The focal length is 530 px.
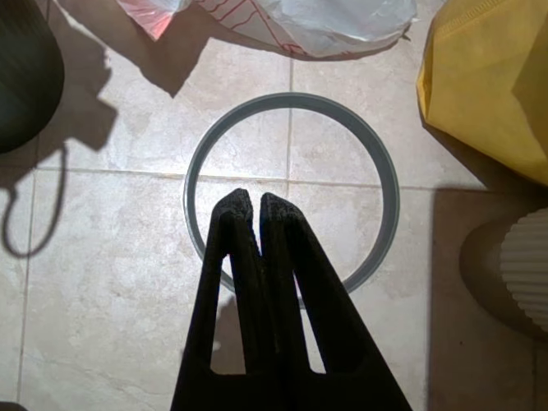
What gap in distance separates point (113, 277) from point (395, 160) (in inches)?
14.36

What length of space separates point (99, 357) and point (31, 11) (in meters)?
0.38

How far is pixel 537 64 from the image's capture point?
519 millimetres

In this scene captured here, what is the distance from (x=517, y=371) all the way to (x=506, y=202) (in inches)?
7.96

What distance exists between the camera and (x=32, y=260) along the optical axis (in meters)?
0.59

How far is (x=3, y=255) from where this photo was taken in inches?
23.18

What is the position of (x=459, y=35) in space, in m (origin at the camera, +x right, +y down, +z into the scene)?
(0.193, -0.179, 0.589)

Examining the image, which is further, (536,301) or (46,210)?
(46,210)

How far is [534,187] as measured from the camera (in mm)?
676

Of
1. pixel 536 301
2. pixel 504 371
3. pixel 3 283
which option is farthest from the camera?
pixel 504 371

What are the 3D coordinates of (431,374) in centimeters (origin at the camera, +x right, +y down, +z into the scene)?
(18.3, 19.9, 63.4)

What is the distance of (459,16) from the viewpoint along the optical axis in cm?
59.1

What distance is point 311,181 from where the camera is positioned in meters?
0.64

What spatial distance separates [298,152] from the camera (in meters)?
0.64

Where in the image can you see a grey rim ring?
(292,187)

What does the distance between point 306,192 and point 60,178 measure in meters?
0.30

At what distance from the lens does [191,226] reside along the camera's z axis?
61.8 cm
